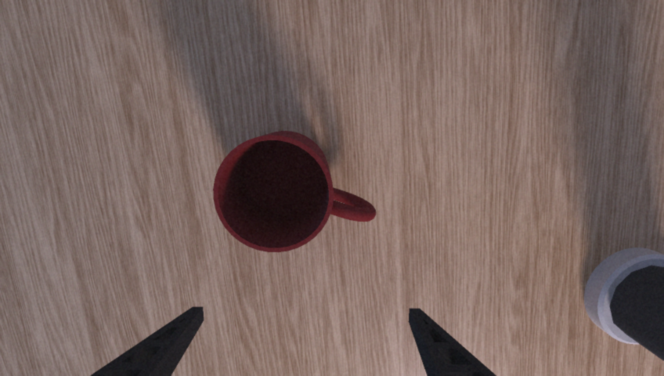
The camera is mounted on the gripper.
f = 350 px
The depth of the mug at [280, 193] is 30.7 cm.
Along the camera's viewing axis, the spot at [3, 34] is 27.9 cm out.
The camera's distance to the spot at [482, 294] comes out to 33.8 cm.
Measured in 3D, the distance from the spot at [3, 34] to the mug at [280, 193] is 25.0 cm.
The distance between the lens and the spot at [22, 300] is 32.1 cm.
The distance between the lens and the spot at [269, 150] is 30.0 cm.
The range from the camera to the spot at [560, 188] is 32.1 cm.
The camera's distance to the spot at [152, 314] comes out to 32.9 cm.
